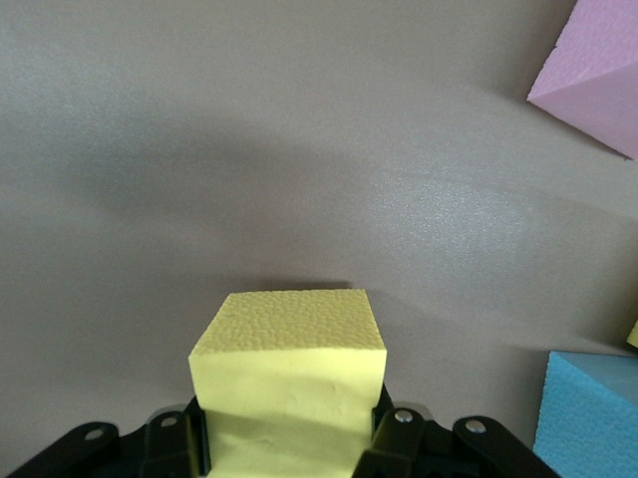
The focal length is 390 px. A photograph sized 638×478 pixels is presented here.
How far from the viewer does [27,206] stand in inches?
6.91

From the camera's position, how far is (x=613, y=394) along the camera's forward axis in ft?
0.517

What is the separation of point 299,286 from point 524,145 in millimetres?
124

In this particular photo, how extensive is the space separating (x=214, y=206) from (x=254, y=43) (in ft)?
0.244

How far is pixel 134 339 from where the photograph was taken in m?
0.185

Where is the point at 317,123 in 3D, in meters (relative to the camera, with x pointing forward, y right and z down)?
(0.174, -0.002, -0.053)

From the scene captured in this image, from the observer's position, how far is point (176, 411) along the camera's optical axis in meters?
0.117

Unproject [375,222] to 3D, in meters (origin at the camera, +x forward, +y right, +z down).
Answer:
(0.180, 0.025, -0.008)

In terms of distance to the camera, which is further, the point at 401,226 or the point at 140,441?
the point at 401,226

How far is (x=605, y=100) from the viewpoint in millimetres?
147

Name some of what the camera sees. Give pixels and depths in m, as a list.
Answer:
- worktop [300, 149]: 0.175 m

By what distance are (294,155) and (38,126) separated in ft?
0.378

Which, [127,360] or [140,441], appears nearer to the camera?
[140,441]

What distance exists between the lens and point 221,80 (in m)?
0.170

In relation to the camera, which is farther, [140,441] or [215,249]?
[215,249]

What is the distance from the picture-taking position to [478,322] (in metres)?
0.188

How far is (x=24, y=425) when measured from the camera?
0.190 m

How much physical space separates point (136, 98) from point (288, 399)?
0.143 metres
